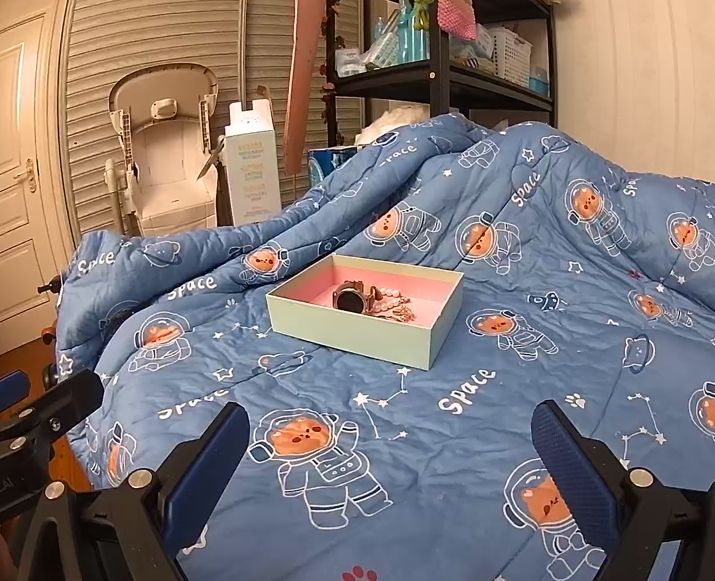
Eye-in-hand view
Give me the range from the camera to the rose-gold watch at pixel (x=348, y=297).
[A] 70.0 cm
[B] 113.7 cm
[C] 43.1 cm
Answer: C
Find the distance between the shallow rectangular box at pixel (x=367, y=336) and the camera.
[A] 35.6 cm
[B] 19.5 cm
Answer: A
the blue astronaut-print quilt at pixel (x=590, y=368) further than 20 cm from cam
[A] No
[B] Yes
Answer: B
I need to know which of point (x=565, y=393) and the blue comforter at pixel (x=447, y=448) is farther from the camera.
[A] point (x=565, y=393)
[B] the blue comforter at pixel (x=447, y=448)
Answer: A
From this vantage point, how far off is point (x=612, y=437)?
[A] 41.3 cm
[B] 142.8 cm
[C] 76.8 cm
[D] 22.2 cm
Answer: D
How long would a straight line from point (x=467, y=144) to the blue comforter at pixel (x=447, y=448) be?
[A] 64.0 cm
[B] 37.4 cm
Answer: A
